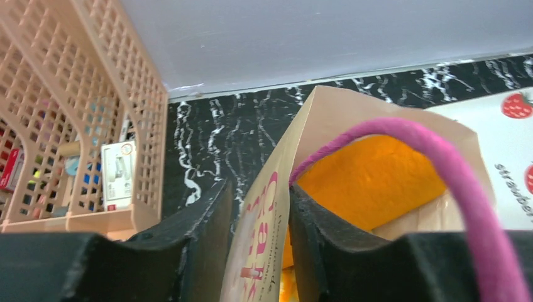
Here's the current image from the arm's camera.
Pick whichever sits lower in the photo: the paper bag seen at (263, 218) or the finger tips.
the paper bag seen at (263, 218)
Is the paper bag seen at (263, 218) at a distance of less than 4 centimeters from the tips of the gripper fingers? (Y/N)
Y
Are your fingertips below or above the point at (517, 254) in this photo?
above
